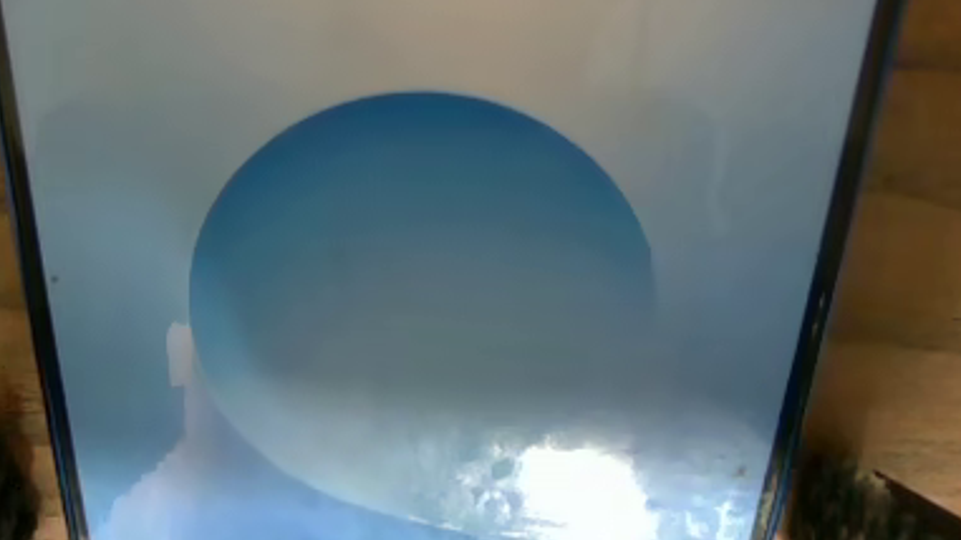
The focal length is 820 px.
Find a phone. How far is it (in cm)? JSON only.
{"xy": [440, 23], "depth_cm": 6.6}
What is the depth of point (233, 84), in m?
0.068
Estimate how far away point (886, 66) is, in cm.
7.7
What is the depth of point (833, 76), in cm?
6.8
